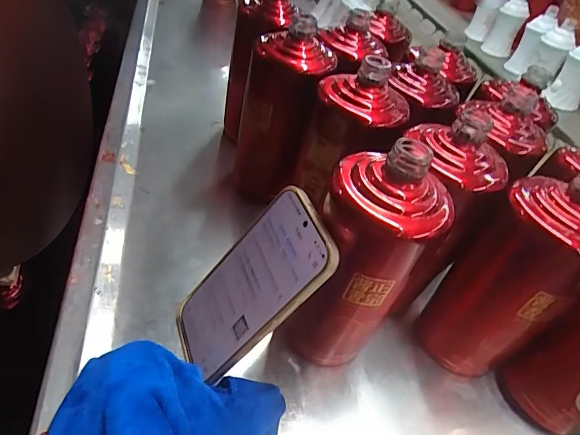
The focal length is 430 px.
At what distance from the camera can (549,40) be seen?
70.6 centimetres

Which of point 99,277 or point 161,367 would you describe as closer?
point 161,367

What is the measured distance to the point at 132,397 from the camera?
276 mm

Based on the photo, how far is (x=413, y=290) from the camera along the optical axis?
40.7 cm

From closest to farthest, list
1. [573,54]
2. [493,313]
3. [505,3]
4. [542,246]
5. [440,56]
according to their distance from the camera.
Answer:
[542,246] → [493,313] → [440,56] → [573,54] → [505,3]

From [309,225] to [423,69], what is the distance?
216 millimetres

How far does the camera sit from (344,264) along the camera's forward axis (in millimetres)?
306

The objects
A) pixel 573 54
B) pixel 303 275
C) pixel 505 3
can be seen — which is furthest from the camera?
pixel 505 3

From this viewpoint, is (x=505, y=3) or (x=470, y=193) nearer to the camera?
(x=470, y=193)

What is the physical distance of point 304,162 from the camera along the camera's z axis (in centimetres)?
39.5

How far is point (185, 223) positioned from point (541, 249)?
32.4cm

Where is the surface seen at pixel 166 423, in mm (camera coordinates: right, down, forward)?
(-81, 134, 275)

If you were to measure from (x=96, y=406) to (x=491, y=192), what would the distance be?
31.0 centimetres

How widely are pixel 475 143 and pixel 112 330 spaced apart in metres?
0.32

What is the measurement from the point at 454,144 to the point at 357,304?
0.14m

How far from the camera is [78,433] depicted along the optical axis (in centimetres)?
26.8

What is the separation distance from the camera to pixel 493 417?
0.37 m

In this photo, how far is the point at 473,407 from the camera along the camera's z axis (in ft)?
1.23

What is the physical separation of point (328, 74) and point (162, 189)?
21.7cm

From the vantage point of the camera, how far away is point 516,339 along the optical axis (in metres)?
0.35

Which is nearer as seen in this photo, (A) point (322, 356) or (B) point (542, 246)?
(B) point (542, 246)

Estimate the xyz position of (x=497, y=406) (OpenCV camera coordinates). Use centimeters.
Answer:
(17.7, 16.1, 38.1)

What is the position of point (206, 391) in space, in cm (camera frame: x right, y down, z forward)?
(-6.0, 12.4, 30.3)
